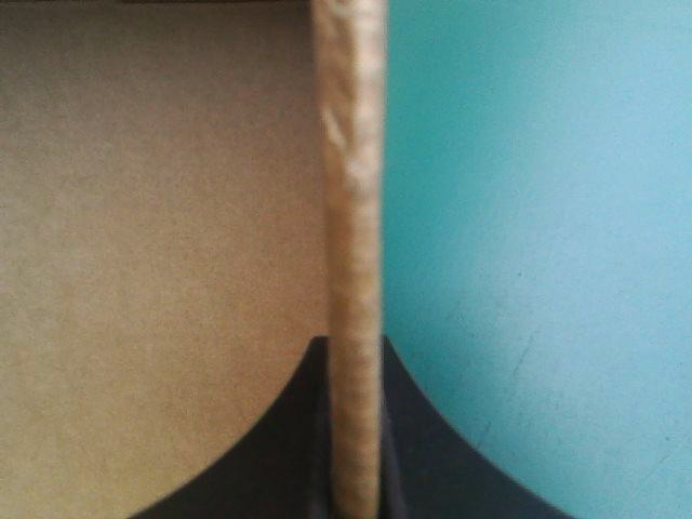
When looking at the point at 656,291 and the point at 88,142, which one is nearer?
the point at 88,142

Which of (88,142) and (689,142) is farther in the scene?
(689,142)

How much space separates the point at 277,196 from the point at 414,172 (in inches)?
8.76

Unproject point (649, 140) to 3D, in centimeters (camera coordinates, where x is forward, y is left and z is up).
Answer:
(33.3, -18.8, 5.9)

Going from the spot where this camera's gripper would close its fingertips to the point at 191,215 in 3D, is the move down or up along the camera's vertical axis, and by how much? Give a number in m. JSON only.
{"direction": "up", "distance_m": 0.038}

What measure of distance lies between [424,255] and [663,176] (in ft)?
0.490

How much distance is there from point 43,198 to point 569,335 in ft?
0.891

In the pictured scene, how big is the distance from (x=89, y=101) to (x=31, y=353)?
82 millimetres

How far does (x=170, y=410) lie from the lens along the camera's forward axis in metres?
0.177

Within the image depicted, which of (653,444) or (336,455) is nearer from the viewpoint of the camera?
(336,455)

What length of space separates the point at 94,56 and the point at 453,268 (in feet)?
0.804

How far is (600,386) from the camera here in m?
0.294

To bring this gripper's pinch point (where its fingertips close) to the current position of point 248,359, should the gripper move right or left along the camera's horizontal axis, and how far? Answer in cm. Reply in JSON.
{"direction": "left", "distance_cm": 3.3}

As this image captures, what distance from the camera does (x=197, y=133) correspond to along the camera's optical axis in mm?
162

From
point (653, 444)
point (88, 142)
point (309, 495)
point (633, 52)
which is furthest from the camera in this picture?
point (633, 52)

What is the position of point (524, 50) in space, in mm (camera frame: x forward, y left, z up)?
(384, -129, 132)

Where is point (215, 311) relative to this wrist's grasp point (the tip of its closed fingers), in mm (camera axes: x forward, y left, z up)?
(49, 43, 7)

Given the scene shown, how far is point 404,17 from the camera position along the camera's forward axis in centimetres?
42.7

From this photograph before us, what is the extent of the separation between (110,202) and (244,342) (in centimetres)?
6.0

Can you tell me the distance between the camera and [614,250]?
31.7 centimetres

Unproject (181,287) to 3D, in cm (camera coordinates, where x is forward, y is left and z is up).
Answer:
(17.0, 5.2, -1.7)

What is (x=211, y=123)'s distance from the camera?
162 mm

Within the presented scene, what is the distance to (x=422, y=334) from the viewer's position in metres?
0.333

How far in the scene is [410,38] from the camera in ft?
1.371

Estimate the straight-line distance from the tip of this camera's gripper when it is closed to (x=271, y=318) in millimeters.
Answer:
56

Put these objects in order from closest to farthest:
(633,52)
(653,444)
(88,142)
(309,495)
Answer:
(309,495), (88,142), (653,444), (633,52)

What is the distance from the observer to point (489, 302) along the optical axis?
328 millimetres
